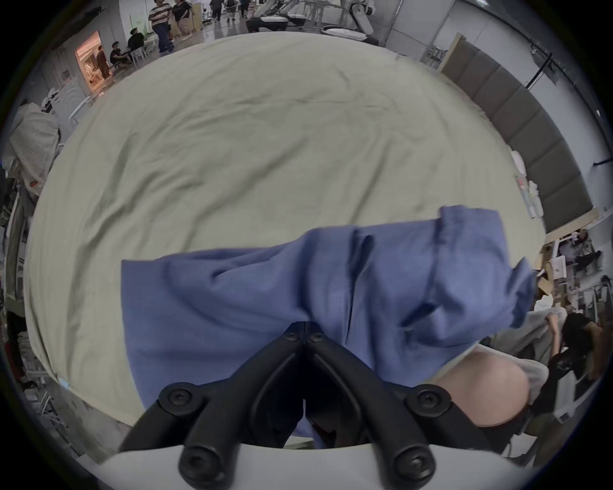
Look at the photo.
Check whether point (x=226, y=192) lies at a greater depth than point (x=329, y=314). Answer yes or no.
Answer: Yes.
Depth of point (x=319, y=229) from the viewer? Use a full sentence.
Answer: Point (x=319, y=229) appears at a camera distance of 14.8 centimetres.
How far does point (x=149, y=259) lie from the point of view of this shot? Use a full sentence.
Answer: In this image, the depth of point (x=149, y=259) is roughly 12.3 centimetres.
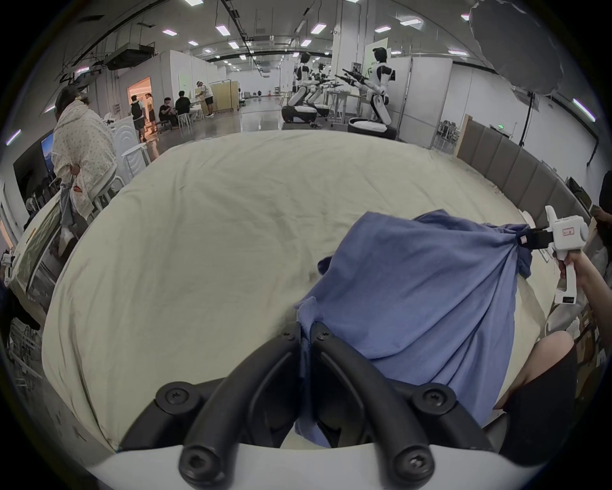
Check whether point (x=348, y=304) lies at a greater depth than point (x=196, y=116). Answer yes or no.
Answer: No.
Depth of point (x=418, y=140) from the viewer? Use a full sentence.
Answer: Point (x=418, y=140) appears at a camera distance of 242.2 centimetres.
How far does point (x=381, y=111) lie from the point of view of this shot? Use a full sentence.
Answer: In this image, the depth of point (x=381, y=111) is roughly 203.1 centimetres.
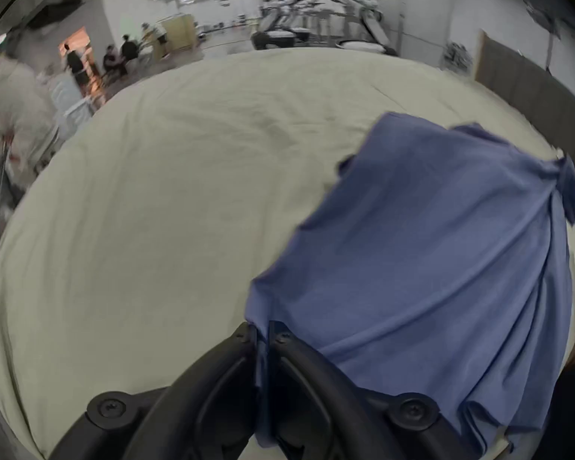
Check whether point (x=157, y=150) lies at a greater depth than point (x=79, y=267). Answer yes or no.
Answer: Yes.
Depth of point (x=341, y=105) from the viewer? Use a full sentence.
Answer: Point (x=341, y=105) appears at a camera distance of 28.5 centimetres.
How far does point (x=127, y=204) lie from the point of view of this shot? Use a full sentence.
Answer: In this image, the depth of point (x=127, y=204) is roughly 18.1 centimetres.
